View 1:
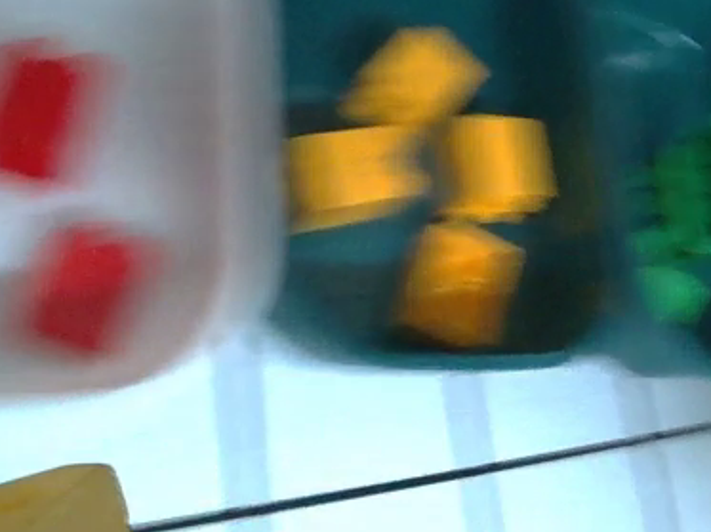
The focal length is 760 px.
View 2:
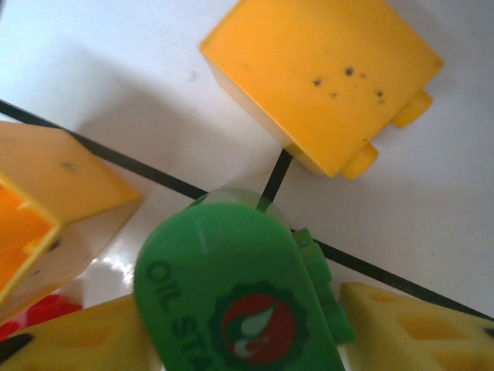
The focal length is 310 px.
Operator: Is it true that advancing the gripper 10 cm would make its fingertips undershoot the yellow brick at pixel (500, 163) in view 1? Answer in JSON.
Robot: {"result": true}
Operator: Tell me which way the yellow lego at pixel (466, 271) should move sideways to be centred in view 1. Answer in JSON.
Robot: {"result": "left"}
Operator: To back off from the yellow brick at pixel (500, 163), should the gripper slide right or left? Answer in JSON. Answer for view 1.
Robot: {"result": "left"}
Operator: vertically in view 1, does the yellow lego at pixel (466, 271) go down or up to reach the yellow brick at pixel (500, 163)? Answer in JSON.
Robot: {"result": "up"}
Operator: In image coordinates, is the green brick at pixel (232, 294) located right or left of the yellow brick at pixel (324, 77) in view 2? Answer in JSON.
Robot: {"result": "left"}
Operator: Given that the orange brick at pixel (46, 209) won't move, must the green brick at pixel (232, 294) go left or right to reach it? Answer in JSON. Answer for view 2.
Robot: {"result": "left"}
